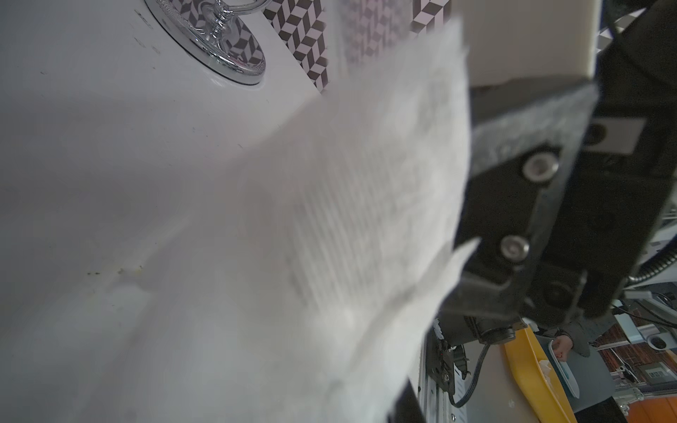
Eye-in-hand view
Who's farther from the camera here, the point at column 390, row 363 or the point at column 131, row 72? The point at column 131, row 72 is the farther one.
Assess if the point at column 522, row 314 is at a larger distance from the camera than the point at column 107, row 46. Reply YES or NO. NO
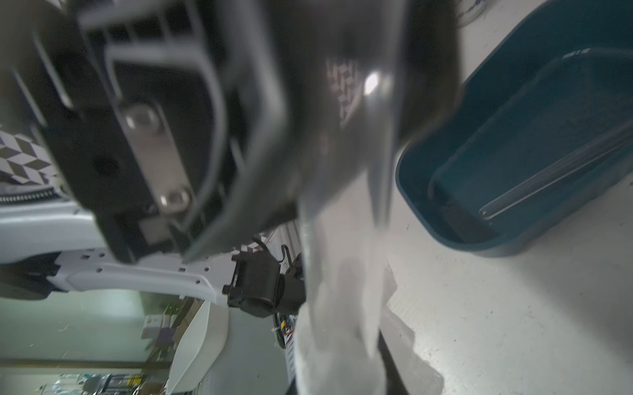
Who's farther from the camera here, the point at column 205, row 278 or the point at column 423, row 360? The point at column 205, row 278 is the farther one.
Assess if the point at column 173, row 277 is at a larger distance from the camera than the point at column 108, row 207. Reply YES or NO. YES
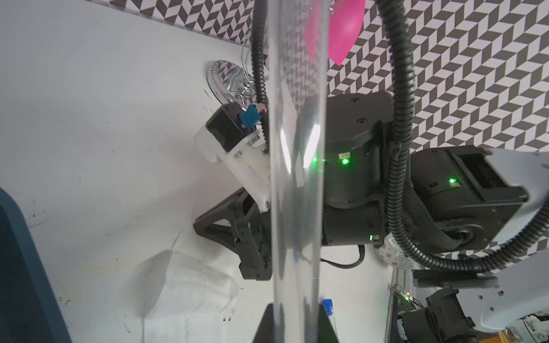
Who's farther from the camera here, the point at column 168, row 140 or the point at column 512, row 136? The point at column 512, row 136 is the farther one.
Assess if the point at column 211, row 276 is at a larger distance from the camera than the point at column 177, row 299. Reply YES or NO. YES
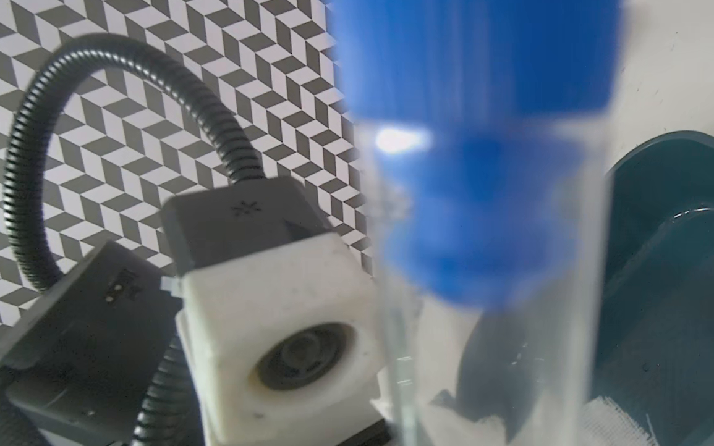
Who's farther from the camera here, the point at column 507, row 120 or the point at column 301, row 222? The point at column 507, row 120 is the farther one.
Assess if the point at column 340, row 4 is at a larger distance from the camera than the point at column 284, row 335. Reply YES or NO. YES
